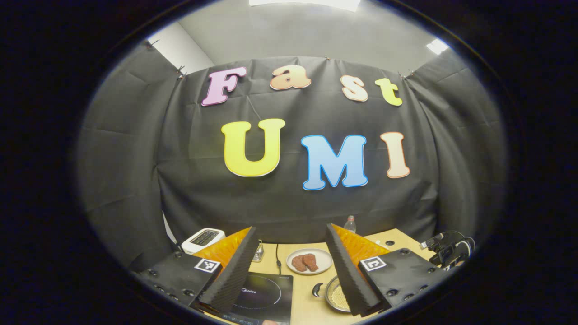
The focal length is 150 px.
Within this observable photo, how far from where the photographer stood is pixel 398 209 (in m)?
0.691

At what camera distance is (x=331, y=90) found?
785 mm

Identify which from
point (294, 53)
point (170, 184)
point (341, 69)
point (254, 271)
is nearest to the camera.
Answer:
point (254, 271)

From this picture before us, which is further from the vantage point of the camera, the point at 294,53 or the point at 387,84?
the point at 294,53

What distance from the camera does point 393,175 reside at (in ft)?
2.339

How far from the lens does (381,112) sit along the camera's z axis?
77.1 centimetres

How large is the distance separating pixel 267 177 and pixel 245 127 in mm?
321

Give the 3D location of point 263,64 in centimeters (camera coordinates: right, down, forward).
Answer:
(-18.4, -82.4, 82.6)

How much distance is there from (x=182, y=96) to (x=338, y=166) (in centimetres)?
118.3

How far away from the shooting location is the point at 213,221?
69.9 centimetres

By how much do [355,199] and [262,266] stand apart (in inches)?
23.73

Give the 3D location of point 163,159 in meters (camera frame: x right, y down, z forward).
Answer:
(-0.798, -0.040, 0.688)

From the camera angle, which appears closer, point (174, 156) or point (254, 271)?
point (254, 271)

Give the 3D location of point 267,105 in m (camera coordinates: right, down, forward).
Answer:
(-0.119, -0.378, 0.765)

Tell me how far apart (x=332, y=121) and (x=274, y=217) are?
2.157ft

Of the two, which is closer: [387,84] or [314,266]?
[314,266]

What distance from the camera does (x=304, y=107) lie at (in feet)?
2.513

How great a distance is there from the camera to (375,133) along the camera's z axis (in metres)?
0.750

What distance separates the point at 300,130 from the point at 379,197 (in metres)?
0.610

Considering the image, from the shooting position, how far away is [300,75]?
32.08 inches

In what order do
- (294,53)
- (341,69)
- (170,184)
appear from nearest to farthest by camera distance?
1. (170,184)
2. (341,69)
3. (294,53)

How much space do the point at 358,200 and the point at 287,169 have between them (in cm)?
42.0

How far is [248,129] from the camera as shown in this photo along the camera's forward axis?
73.1cm
